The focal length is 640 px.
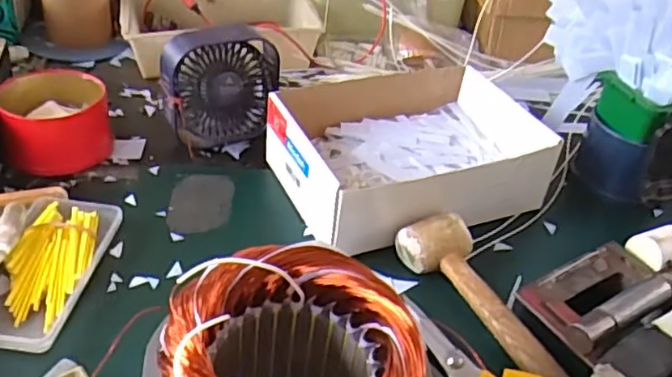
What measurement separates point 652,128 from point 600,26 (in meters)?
0.110

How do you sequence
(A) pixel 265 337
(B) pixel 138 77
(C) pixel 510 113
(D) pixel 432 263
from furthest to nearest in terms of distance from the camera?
(B) pixel 138 77, (C) pixel 510 113, (D) pixel 432 263, (A) pixel 265 337

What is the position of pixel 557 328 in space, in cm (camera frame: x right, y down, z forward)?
(17.0, 10.7, 48.8)

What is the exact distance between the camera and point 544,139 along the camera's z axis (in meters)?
0.626

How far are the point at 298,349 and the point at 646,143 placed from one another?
416mm

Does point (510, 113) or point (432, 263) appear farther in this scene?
point (510, 113)

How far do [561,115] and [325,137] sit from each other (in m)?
0.255

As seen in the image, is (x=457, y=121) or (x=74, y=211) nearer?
(x=74, y=211)

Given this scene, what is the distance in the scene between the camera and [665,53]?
59.7cm

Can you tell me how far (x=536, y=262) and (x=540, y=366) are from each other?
141mm

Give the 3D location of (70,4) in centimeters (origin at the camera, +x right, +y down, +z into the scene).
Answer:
(-34.5, -24.0, 82.7)

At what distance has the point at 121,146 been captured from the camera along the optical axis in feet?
2.220

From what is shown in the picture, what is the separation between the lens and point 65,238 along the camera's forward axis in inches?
20.85

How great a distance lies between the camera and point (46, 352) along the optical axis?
46.0cm

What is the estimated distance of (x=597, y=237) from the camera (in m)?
0.637

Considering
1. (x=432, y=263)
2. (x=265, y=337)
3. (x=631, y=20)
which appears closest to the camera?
(x=265, y=337)

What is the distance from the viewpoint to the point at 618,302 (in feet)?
1.571

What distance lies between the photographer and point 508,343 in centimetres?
48.3

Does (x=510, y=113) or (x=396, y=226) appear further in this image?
(x=510, y=113)

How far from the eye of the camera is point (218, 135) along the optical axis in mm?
690

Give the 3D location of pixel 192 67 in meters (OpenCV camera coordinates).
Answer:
(-0.150, -0.126, 0.662)

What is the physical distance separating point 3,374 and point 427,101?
0.501 m

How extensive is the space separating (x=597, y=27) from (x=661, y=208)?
0.656 feet
